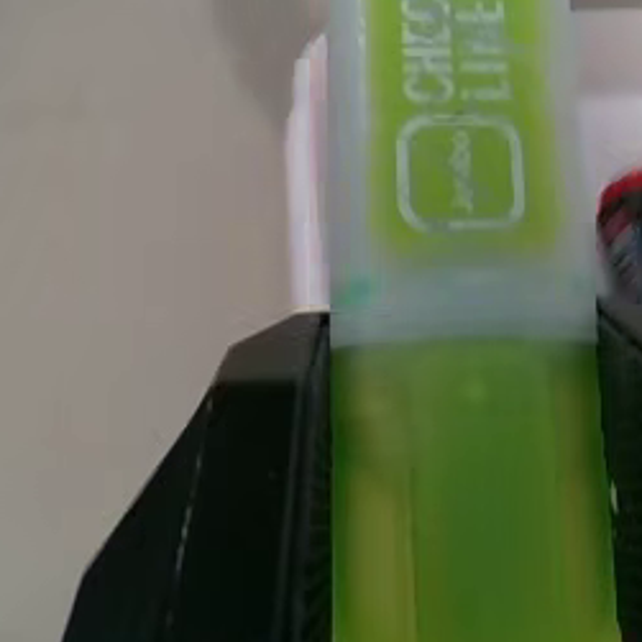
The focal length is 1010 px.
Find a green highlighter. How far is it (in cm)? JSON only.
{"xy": [474, 543], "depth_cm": 8.8}
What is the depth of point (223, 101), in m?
0.219
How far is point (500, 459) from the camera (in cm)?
9.0
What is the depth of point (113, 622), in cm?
6.2
